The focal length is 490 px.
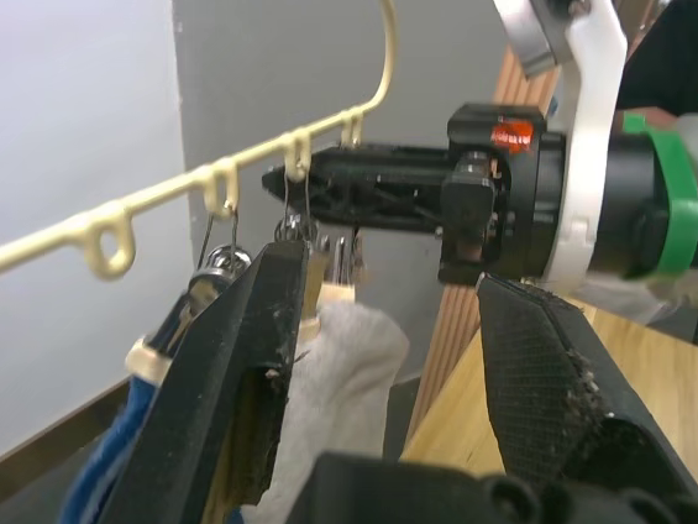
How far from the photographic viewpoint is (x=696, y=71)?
822 mm

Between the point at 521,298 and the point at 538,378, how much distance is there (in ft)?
0.055

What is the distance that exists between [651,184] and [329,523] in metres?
0.130

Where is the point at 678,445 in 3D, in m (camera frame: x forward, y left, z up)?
(0.365, -0.253, -0.140)

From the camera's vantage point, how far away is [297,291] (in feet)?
0.258

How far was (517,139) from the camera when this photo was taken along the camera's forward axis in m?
0.137

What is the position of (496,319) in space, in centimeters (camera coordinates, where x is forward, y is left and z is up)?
(9.6, -2.9, -1.1)

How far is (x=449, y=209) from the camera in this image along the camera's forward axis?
13.5 cm

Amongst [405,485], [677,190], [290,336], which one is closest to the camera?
[405,485]

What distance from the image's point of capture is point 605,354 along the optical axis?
72mm

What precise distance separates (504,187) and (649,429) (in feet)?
0.294

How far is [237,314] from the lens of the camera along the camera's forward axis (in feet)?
0.240

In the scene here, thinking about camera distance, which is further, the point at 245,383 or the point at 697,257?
the point at 697,257

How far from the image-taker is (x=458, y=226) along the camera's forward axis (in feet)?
0.452

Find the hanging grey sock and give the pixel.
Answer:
[337, 362]

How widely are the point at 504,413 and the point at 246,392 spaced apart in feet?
0.150

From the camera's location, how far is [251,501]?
7.1cm
